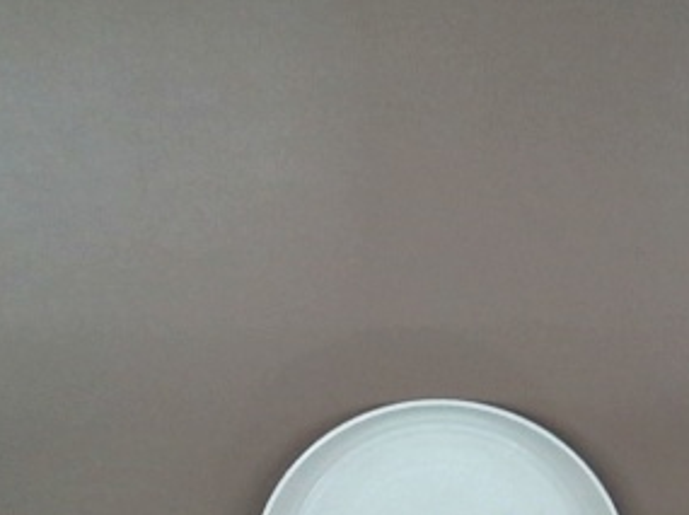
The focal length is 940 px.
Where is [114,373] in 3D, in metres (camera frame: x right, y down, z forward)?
(-0.122, 0.063, 0.512)

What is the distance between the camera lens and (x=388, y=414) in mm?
473

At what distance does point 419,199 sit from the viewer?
0.489 meters

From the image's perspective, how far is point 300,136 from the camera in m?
0.497

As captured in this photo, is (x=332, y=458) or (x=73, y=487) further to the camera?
(x=73, y=487)

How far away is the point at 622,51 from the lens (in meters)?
0.474

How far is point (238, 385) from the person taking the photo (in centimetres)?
50.3

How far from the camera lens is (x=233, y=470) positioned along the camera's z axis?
50.4cm

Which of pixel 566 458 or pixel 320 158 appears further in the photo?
pixel 320 158

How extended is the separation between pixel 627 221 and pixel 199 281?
225mm

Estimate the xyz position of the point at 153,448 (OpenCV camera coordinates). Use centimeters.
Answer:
(-10.3, 10.4, 51.0)

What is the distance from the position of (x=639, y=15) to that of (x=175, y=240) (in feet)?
0.862

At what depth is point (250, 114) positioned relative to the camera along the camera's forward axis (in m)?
0.500

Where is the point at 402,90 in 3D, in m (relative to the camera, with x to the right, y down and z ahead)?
(0.030, -0.083, 0.490)

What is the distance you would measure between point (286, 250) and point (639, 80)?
0.654ft

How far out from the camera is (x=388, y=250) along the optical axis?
19.35 inches

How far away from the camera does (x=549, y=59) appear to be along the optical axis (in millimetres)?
479

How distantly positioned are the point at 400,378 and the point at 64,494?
19.6 centimetres

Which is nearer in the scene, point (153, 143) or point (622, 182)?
point (622, 182)

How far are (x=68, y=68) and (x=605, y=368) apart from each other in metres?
0.317

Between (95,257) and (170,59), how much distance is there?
109 mm
